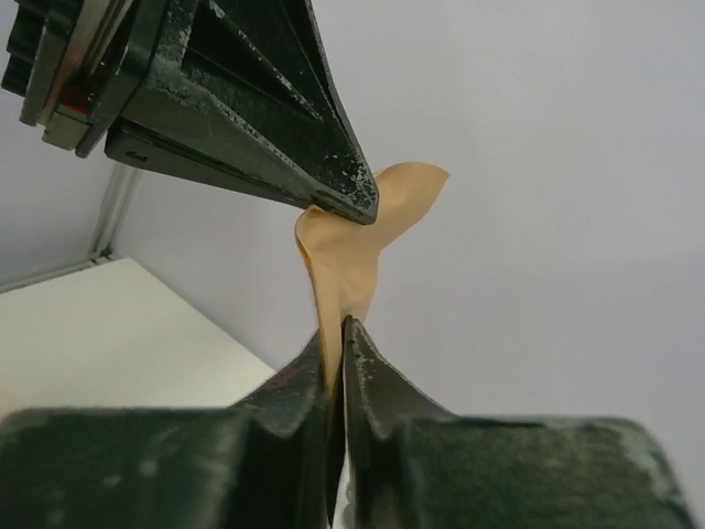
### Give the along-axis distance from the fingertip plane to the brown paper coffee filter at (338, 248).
1.4 cm

